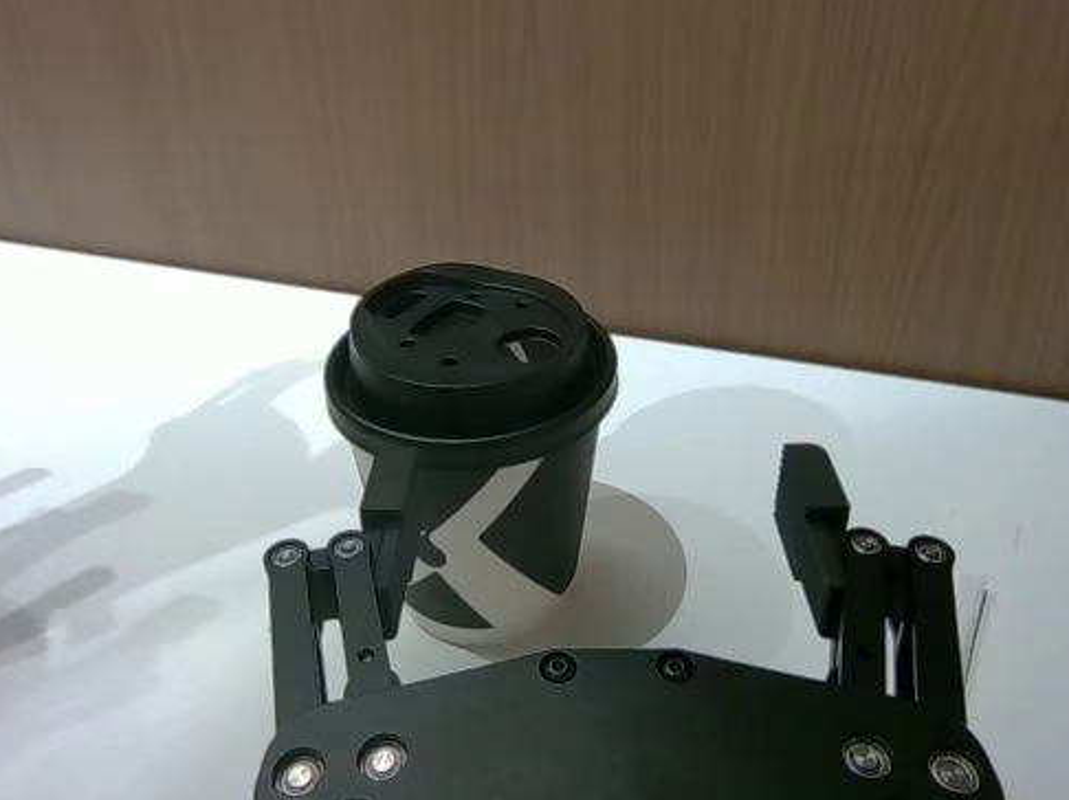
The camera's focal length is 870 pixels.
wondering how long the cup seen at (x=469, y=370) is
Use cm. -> 12 cm
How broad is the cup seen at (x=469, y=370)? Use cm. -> 8 cm
